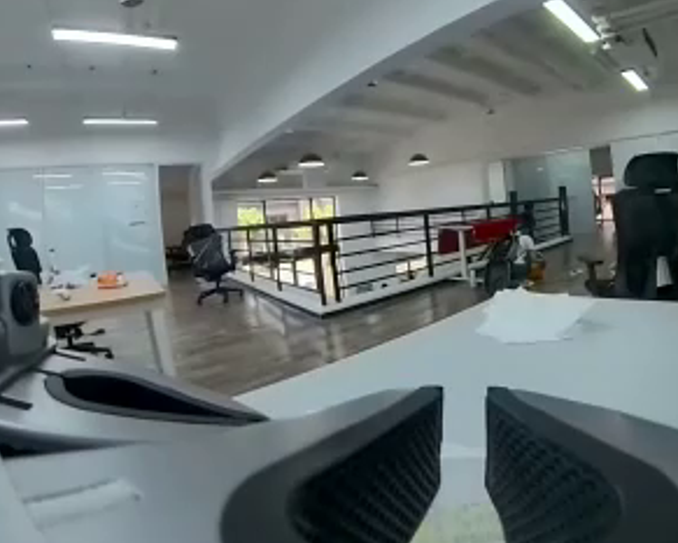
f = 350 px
(1) Ranking the point at (213, 85) and the point at (604, 122) by distance from the camera, which comes out farther?
Solution: the point at (213, 85)
(2) Find the real distance, not the image one, between the point at (213, 85) and the point at (604, 122).
Solution: 612 cm
(3) Estimate the camera's range to the point at (262, 255).
Solution: 541 cm
(4) Please identify which of the point at (646, 187) and the point at (481, 3) is nearest the camera.
Solution: the point at (646, 187)
(5) Estimate the true distance between the point at (439, 231) and the point at (262, 255).
Solution: 263 cm
(6) Judging from the image, how far is the point at (308, 355) from the point at (481, 3)?
Solution: 265 cm
